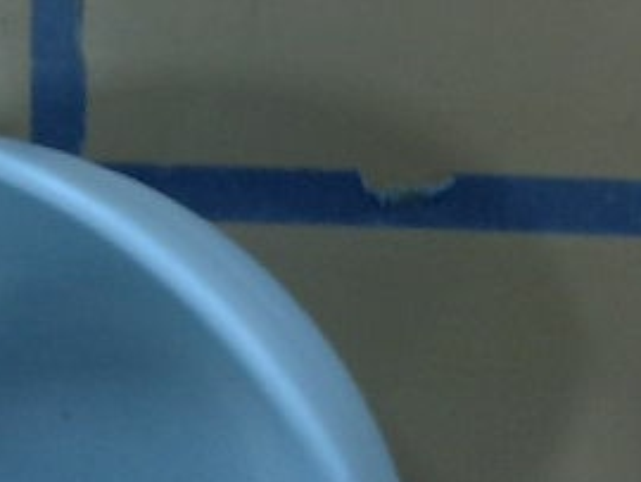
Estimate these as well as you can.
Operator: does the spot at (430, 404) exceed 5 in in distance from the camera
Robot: Yep.
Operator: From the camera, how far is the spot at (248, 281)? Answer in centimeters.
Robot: Around 17.6 cm.
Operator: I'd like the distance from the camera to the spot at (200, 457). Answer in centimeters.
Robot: Around 18.5 cm.
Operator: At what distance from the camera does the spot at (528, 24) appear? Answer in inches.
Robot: Around 7.6 in.
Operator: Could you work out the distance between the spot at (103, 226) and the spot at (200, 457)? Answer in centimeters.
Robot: Around 4.2 cm.
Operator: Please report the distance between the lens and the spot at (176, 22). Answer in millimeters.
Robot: Around 195 mm.
